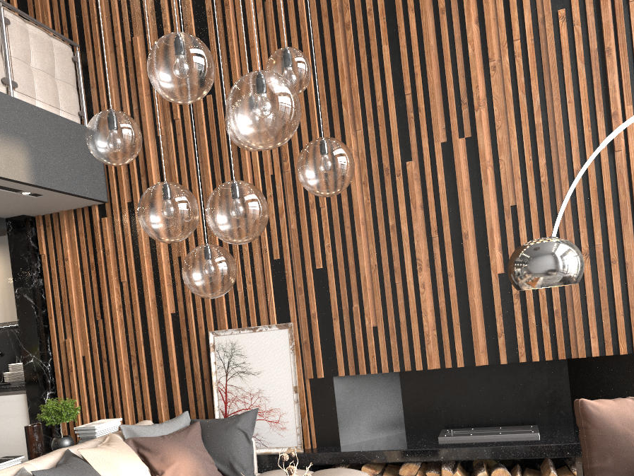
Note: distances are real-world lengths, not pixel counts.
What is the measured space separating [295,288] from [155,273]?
126 cm

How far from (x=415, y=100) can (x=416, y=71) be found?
196mm

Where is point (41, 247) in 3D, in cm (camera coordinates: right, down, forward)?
(-245, 8, 550)

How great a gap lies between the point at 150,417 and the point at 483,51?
382 centimetres

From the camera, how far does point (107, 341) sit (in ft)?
17.2

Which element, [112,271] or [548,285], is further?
[112,271]

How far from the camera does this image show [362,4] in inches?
191

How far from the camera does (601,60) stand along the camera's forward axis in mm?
4340

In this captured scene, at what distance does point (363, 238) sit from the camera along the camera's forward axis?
4.69 m

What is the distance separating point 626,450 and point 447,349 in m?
1.54

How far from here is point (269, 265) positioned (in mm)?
4879

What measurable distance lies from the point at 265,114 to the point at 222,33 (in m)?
3.52

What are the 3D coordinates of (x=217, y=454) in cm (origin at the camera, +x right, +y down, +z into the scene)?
(-71, 154, 425)

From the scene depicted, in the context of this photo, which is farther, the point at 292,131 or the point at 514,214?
the point at 514,214

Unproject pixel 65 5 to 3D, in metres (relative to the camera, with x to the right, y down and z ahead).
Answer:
(-2.17, -1.98, 5.64)

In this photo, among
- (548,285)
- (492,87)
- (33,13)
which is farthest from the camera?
(33,13)

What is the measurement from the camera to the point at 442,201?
14.8 ft

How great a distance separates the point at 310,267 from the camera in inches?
188

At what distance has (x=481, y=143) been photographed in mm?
4472

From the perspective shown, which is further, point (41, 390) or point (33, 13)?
point (33, 13)

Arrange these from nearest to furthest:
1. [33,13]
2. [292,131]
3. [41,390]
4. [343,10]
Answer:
[292,131], [343,10], [41,390], [33,13]

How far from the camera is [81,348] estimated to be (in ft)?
17.5

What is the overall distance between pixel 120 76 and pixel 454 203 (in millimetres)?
2968
